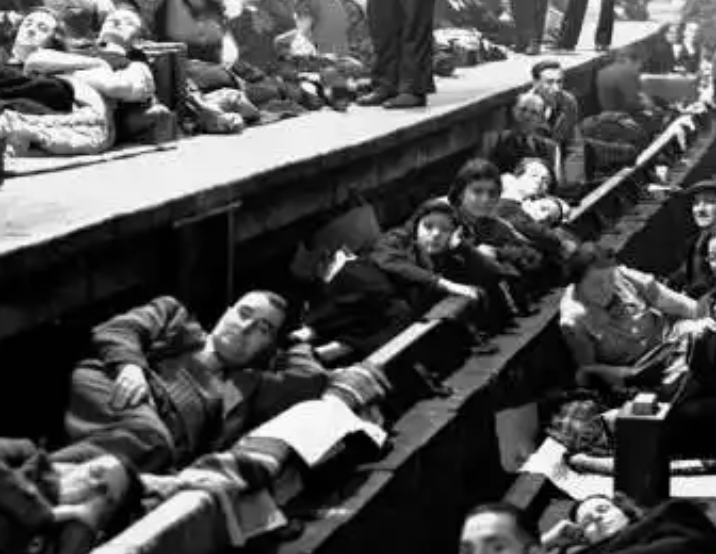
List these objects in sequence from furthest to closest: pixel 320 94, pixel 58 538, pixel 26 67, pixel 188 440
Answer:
pixel 320 94, pixel 26 67, pixel 188 440, pixel 58 538

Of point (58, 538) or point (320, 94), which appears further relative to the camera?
point (320, 94)

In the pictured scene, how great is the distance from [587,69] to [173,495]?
45.9ft

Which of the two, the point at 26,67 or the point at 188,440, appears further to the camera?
the point at 26,67

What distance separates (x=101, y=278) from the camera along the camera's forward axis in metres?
8.98

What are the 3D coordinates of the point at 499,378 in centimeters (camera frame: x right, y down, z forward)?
(77, 55, 1091)

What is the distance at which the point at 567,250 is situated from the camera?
12.7 m

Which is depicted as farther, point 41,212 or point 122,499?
point 41,212

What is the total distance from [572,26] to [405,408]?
44.6 feet

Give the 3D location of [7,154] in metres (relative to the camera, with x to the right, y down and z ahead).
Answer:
(-1.88, -0.66, 11.02)

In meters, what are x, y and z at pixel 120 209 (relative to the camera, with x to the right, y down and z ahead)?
(-1.06, -0.30, 9.11)

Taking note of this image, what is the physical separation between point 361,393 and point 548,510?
1.02 metres

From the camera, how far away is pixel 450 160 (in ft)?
49.6

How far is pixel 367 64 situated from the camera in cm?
1661

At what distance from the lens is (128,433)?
7.54m

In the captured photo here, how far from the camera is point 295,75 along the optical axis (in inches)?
589

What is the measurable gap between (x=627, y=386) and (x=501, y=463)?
0.78 metres

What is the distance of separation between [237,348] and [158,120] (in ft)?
12.2

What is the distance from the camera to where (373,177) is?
12.8 m

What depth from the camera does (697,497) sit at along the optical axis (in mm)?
8684

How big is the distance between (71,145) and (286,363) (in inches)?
111

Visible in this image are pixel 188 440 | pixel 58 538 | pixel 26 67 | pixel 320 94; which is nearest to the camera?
pixel 58 538

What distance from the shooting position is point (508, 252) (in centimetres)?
1240
